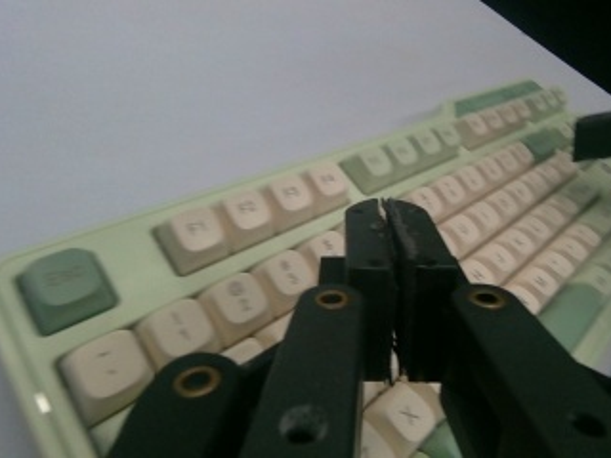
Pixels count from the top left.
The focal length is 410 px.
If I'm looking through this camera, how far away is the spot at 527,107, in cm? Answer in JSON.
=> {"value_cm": 25.6}
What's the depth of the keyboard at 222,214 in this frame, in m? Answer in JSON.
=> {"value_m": 0.138}
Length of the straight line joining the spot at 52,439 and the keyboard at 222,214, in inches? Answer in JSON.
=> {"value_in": 2.9}
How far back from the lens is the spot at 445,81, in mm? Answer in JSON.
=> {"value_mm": 336}
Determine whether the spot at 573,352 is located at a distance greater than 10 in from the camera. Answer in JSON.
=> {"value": false}
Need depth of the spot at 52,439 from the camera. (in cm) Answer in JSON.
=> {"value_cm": 9.9}
